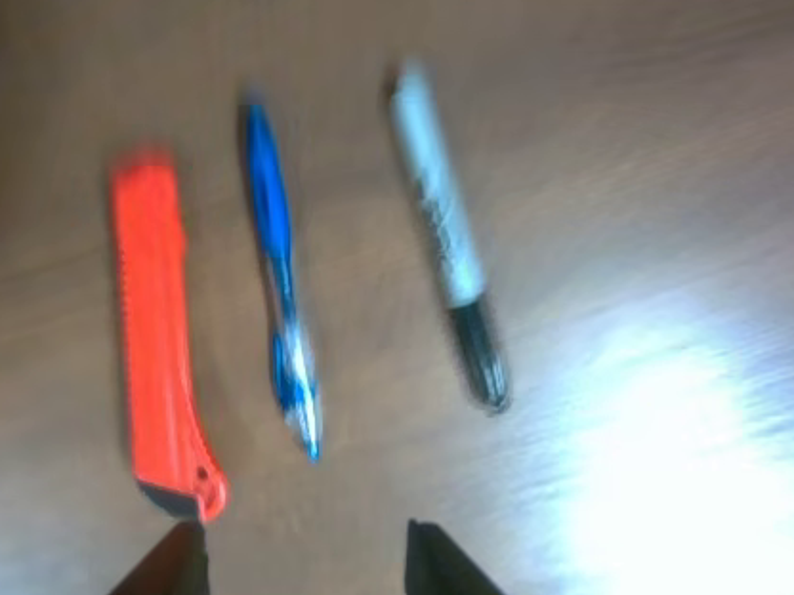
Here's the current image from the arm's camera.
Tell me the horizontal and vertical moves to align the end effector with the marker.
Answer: 2.1 inches right and 0.2 inches up in the tool frame.
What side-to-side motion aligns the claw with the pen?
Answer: Just about 0.4 inches left.
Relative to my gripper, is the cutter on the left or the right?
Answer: It's left for the cutter.
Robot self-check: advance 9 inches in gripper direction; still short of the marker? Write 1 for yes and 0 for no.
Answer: 0
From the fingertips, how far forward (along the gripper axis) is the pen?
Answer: That'd be 6.3 inches.
